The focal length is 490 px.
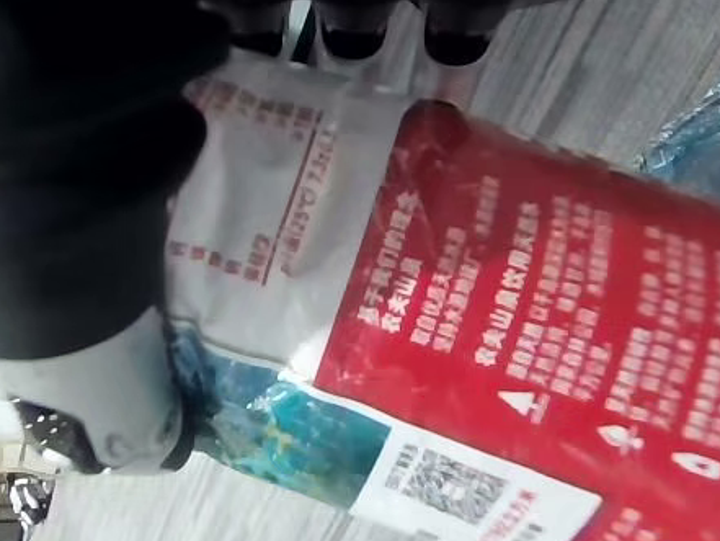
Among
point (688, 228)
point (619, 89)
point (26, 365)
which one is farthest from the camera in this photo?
point (619, 89)

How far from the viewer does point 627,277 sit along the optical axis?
0.077 m

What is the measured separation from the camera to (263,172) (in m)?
0.072

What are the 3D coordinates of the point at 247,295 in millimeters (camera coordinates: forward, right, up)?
(73, -17, -4)

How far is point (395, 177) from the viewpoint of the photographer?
7.4cm

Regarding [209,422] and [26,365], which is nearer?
[26,365]

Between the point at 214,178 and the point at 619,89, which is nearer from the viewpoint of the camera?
the point at 214,178

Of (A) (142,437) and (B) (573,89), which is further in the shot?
(B) (573,89)

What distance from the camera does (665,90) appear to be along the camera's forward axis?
2.081 feet

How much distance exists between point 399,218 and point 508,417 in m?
0.033

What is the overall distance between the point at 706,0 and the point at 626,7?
0.265ft

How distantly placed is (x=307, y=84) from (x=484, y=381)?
54 mm

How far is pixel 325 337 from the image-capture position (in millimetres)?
74

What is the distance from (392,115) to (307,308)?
33 millimetres

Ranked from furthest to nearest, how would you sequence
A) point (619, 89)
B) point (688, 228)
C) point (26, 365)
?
1. point (619, 89)
2. point (688, 228)
3. point (26, 365)

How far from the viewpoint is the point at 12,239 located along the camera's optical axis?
0.156 ft

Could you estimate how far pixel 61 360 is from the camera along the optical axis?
6.2 centimetres

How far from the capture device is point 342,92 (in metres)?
0.080

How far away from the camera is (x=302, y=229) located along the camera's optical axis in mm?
73

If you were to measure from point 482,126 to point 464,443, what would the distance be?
0.051 m

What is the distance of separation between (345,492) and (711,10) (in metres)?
0.726

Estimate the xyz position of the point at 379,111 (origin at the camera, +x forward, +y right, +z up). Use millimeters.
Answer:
(78, 3, 25)

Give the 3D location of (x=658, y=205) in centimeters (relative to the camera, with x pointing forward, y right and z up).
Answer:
(8.5, 4.8, 1.1)
